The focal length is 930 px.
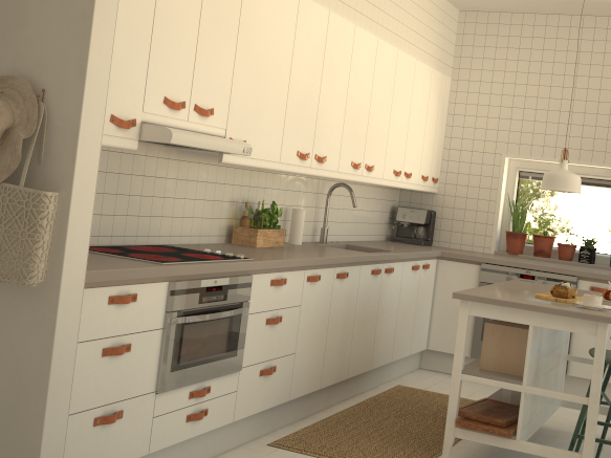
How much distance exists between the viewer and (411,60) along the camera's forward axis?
6.67 m

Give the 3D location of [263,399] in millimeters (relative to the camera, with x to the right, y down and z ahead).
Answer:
(-206, 845, 4670)

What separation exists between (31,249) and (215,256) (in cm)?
134

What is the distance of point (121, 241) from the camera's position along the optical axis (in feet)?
14.3

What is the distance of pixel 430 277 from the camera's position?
699cm

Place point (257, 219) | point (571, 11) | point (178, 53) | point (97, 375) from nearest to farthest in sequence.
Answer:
point (97, 375) → point (178, 53) → point (257, 219) → point (571, 11)

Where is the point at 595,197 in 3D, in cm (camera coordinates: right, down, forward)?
(231, -25, 731)

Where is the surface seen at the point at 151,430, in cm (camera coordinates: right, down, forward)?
(-61, 80, 379)

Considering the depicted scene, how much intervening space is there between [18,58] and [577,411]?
4600 mm

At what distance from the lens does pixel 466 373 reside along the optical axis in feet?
15.3

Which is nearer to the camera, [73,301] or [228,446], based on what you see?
[73,301]

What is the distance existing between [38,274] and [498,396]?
10.6ft

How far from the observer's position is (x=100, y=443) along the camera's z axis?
3.48m

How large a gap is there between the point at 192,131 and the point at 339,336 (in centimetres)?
182

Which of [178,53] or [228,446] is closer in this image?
[178,53]

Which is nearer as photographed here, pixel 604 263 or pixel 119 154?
pixel 119 154

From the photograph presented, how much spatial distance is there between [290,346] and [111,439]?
149 cm

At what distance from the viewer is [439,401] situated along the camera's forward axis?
239 inches

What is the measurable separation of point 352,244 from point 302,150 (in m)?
1.45

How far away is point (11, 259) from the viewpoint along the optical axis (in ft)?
10.1

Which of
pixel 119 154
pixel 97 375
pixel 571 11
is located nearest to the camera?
pixel 97 375

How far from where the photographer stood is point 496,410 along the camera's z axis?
4.85 m

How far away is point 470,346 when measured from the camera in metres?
6.99
